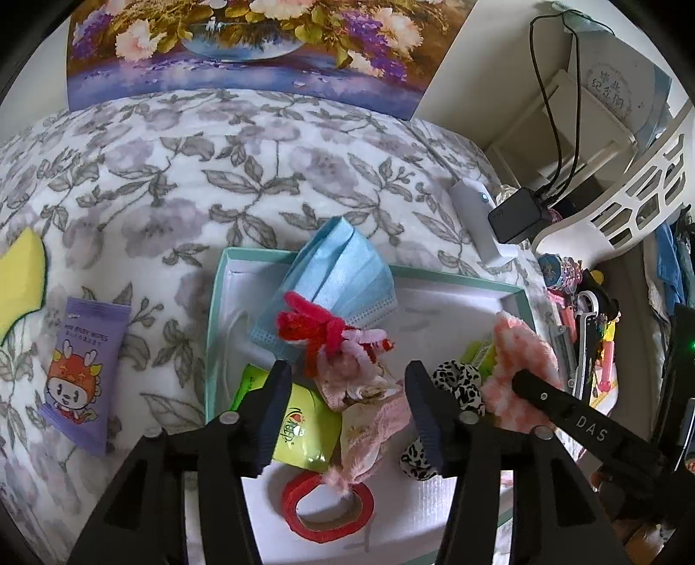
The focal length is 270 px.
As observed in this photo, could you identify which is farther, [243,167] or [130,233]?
[243,167]

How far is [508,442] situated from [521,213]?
0.249m

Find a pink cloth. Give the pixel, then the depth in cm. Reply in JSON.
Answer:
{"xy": [368, 407], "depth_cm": 12.7}

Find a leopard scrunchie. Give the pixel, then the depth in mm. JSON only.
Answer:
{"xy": [460, 383], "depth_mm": 168}

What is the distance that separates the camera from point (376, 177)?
0.869ft

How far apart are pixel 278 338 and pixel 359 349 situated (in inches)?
1.81

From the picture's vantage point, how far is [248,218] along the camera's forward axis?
0.197m

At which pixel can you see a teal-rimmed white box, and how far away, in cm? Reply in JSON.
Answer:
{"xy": [216, 304], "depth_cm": 14.2}

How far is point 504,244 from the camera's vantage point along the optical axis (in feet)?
0.871

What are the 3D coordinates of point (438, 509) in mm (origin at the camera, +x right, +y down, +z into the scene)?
(74, 170, 156)

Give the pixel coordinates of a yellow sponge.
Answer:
(18, 282)

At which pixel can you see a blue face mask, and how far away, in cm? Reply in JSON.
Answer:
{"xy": [344, 268], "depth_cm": 15.0}

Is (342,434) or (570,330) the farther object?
(570,330)

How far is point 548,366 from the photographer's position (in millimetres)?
147

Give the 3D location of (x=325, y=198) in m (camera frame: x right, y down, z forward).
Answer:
(-0.019, -0.091, 0.231)

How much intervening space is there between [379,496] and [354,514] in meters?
0.025

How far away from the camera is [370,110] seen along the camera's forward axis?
1.083ft

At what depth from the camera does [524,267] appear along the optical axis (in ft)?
1.037

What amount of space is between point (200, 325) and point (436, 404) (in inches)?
5.83

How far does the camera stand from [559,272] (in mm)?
307

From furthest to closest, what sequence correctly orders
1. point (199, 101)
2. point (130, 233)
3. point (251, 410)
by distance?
point (199, 101) → point (130, 233) → point (251, 410)

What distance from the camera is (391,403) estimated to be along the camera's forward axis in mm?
125

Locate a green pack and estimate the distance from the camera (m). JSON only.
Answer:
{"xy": [300, 429], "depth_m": 0.130}
